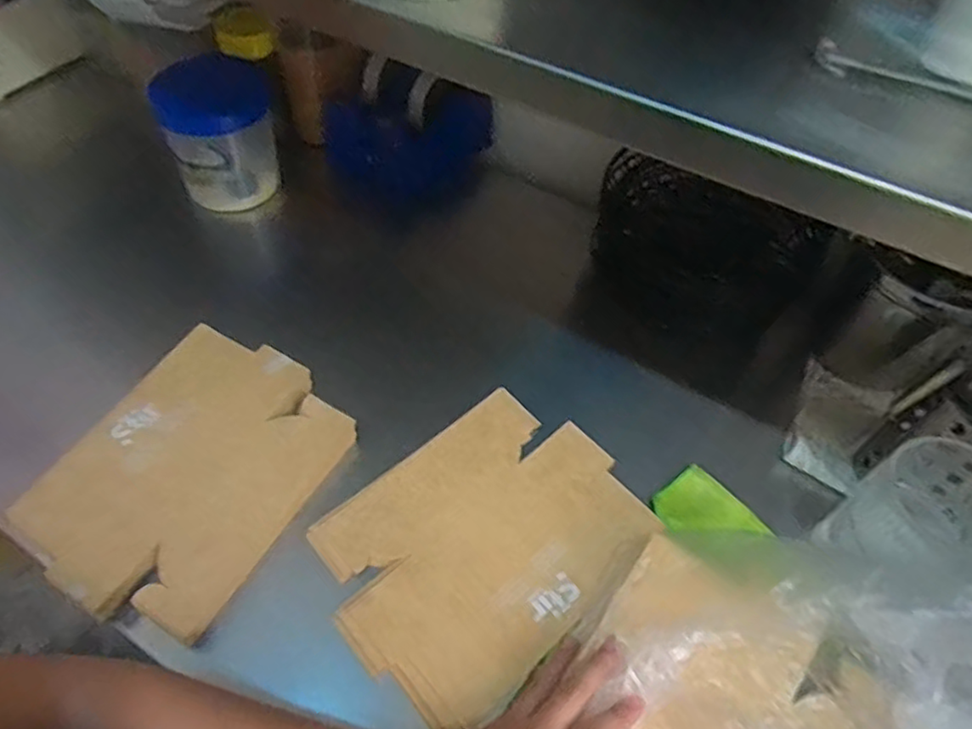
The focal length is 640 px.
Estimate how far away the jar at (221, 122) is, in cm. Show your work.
Edges: (213, 51), (214, 212)
True size ≈ 18.1 cm
Apparent size = √((214 − 213)² + (212 − 51)²) = 161 px
Distance from the camera = focal length × true size ÷ apparent size = 640 × 18.1 ÷ 161 = 72.0 cm
